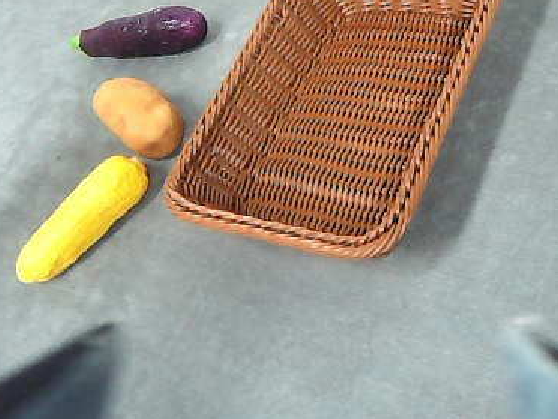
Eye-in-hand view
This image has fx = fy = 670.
Which way is the basket at <309, 153>, left or right of the gripper jaws? Tell me briefly. Answer: From what I can see, left.
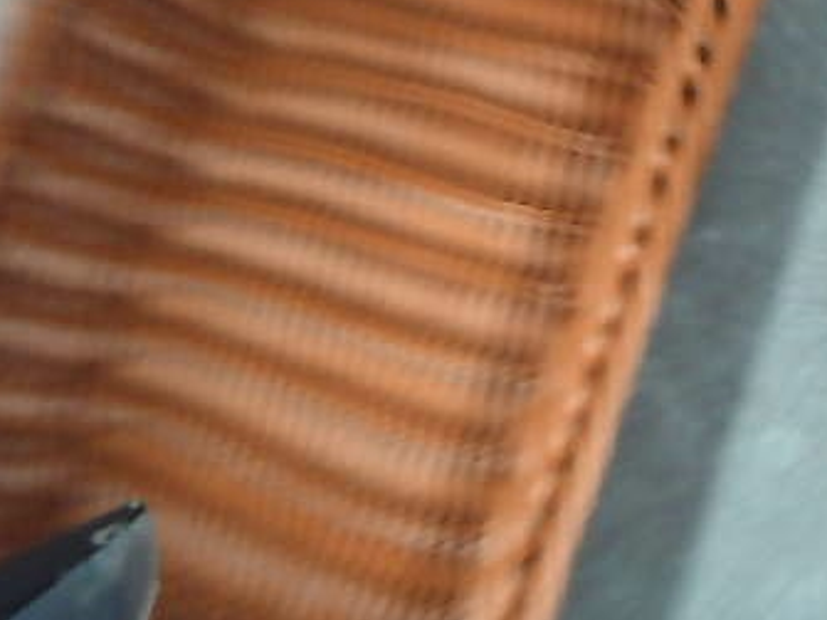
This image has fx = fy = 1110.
Which way is the wicker basket at <309, 218>, left or right of the gripper jaws? Tell me briefly. Answer: From what I can see, left.
